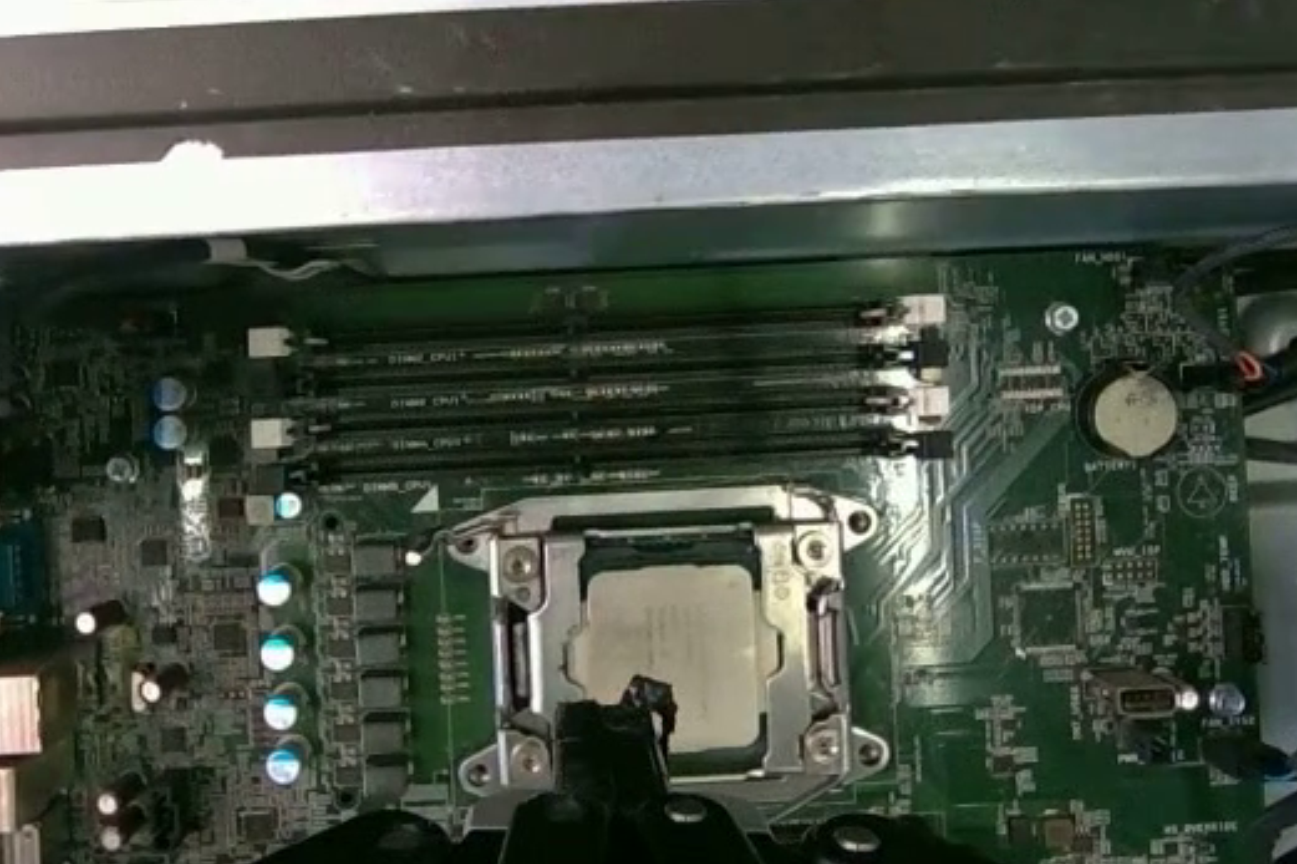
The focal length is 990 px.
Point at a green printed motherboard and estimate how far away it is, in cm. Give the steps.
Position in the image: (909, 509)
Edge pixels: (51, 596), (1250, 596)
Span in pixels = 1250 − 51 = 1199 px
True span ≈ 29.4 cm
Distance = focal length × true span / span in pixels = 990 × 29.4 / 1199 = 24.3 cm
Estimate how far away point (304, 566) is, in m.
0.239
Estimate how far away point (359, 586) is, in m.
0.236
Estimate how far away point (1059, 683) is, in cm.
24.0
